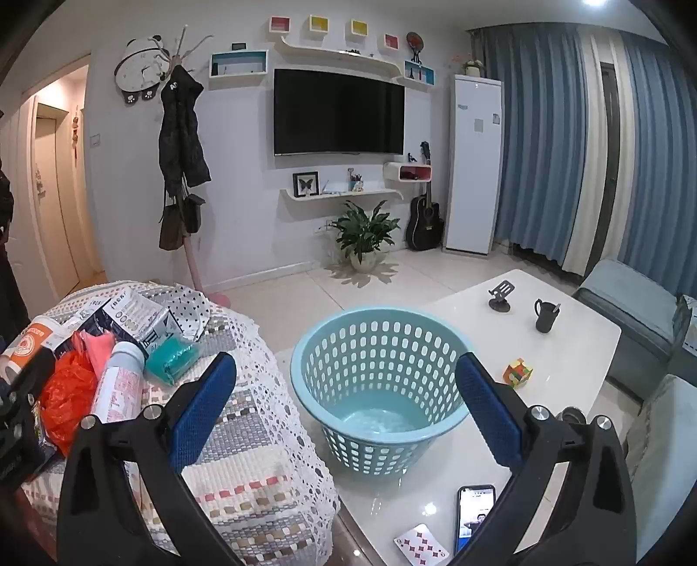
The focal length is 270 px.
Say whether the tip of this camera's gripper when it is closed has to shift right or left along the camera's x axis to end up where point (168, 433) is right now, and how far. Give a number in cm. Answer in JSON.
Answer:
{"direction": "left", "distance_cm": 5.5}

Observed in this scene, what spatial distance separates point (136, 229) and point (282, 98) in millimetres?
1269

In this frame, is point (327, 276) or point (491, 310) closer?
point (491, 310)

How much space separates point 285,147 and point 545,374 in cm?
180.5

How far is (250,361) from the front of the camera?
255 mm

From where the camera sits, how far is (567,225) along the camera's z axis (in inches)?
67.84

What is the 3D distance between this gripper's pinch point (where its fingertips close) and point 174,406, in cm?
8.5

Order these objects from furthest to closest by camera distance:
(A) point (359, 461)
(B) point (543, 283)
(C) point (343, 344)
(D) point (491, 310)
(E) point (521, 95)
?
(E) point (521, 95), (B) point (543, 283), (D) point (491, 310), (C) point (343, 344), (A) point (359, 461)

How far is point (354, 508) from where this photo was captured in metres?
0.35

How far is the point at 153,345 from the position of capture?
22.4cm

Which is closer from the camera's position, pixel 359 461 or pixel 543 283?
pixel 359 461

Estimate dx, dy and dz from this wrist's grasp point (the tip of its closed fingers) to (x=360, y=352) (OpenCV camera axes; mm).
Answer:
(22, 96, 366)

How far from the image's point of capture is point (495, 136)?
5.993ft

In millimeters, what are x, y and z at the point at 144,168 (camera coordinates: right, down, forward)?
(-1261, -709, 1193)

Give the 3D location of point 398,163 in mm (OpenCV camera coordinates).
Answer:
(414, -973, 2006)

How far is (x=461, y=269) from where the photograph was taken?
2.12 meters

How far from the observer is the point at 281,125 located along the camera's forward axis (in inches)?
58.66

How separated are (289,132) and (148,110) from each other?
986 mm

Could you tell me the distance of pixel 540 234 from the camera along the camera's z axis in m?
1.99

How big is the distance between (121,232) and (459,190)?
8.820 ft

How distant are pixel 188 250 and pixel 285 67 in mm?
1375

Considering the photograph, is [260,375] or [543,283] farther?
[543,283]

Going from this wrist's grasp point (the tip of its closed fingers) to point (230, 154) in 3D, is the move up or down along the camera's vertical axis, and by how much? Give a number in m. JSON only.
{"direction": "up", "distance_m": 0.858}

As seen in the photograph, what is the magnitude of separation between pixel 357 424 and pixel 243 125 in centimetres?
174.5

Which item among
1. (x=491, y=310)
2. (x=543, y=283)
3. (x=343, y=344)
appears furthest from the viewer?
(x=543, y=283)

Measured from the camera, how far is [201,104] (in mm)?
1219

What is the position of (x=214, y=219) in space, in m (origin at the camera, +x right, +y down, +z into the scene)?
(-0.881, -0.419, 1.586)
